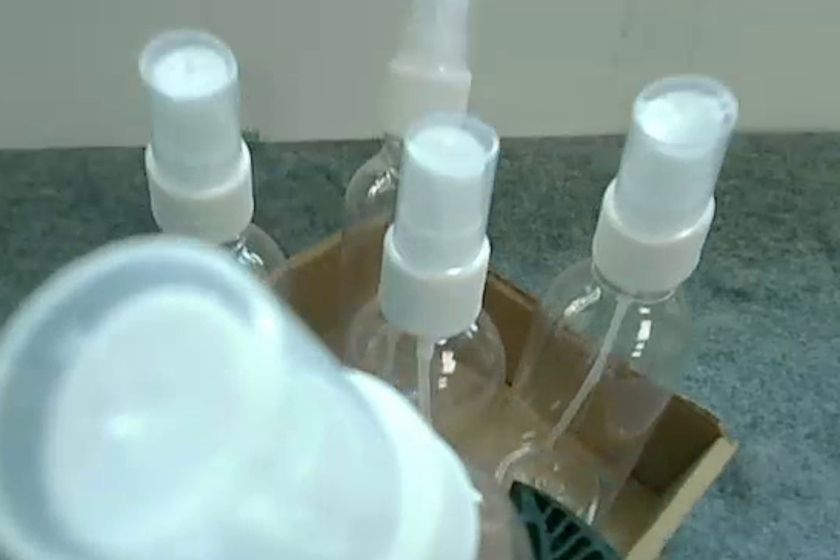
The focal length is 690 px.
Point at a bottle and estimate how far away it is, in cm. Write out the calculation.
Location: (199, 162)
Opposite edges: (147, 180), (249, 155)
Size in pixels = √((249 - 147)² + (180 - 155)²) = 105 px
Actual size ≈ 2.2 cm
Distance from the camera = focal length × actual size / size in pixels = 690 × 2.2 / 105 = 14.5 cm
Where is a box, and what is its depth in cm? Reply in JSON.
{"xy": [688, 450], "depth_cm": 22.5}
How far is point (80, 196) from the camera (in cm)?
34.4
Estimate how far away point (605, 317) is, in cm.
16.9
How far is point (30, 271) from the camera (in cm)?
30.9
